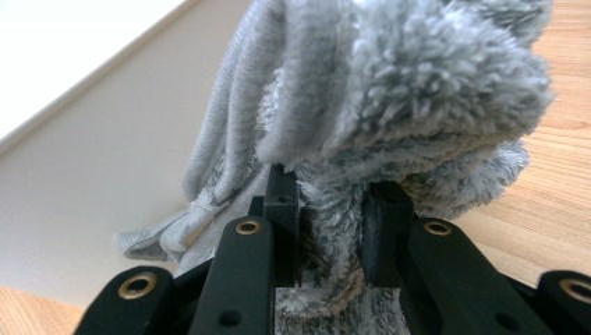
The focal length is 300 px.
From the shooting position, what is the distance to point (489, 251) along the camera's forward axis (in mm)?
168

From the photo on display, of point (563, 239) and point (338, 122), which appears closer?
point (338, 122)

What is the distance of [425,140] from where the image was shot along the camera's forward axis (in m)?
0.08

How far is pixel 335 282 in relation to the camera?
88mm

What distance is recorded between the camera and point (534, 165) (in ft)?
0.63

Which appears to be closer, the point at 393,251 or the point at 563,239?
the point at 393,251

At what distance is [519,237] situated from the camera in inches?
6.64

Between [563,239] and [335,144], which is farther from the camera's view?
[563,239]

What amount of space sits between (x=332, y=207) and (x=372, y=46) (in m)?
0.04

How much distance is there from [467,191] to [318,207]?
4.7 centimetres

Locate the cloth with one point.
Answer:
(389, 77)

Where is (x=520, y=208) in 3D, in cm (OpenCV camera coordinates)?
(13.4, 2.5, 17.8)

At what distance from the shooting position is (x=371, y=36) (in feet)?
0.21

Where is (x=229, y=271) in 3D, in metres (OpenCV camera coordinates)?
(-0.013, 0.020, 0.059)

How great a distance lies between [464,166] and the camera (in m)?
0.09

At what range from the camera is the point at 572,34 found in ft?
0.85

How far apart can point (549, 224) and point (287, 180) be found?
169 mm

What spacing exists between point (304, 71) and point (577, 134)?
0.23 metres
